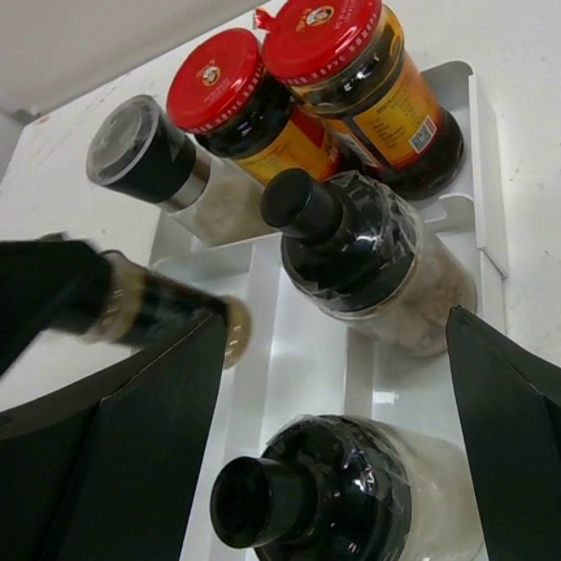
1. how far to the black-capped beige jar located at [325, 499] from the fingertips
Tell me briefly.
Measured from the fingertips, the black-capped beige jar located at [325, 499] is 2.4 inches away.
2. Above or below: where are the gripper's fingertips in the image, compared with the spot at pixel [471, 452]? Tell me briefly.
The gripper's fingertips appear above the spot at pixel [471, 452] in the image.
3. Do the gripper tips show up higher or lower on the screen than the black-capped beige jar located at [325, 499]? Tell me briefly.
The gripper tips are higher in the picture.
